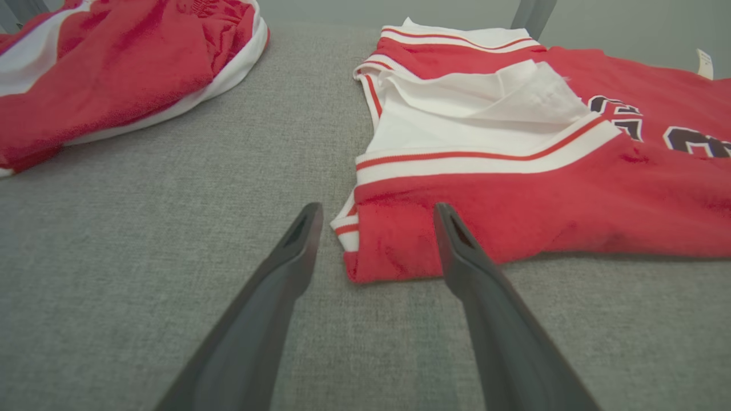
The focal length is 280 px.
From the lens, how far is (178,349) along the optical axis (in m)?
0.10

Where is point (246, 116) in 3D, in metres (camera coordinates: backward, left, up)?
(-0.178, 0.077, 0.052)

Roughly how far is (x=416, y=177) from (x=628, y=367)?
11.3 cm

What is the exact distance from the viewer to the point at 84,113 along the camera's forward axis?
0.14 metres

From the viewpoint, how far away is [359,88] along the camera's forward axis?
0.21 metres

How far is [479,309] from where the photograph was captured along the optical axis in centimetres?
6.9

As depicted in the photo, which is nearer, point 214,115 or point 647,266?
point 647,266

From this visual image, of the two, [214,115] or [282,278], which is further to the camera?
[214,115]

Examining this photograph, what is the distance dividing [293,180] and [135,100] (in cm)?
9.6

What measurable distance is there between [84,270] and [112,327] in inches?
1.28

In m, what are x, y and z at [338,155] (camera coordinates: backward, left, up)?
(-0.160, 0.016, 0.024)

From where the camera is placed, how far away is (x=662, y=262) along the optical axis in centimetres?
13.1

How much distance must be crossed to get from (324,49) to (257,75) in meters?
0.07

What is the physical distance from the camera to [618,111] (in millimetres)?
204

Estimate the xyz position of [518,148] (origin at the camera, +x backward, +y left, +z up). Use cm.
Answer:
(-15.7, -8.6, 2.7)

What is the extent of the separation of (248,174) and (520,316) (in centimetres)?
13.5

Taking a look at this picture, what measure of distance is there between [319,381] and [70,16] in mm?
247

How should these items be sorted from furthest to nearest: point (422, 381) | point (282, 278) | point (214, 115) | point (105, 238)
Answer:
point (214, 115) > point (105, 238) > point (422, 381) > point (282, 278)

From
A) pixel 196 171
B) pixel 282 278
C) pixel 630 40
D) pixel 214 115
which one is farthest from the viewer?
pixel 630 40

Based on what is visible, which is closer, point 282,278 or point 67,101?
point 282,278

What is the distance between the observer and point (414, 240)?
0.384ft

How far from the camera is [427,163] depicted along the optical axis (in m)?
0.13

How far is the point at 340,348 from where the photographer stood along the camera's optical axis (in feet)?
0.34
